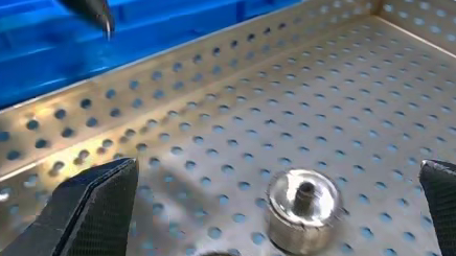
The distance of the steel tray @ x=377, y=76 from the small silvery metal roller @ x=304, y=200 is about 15 cm.
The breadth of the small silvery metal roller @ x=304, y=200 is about 3 cm.
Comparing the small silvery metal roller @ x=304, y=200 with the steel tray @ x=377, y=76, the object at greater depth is the steel tray.
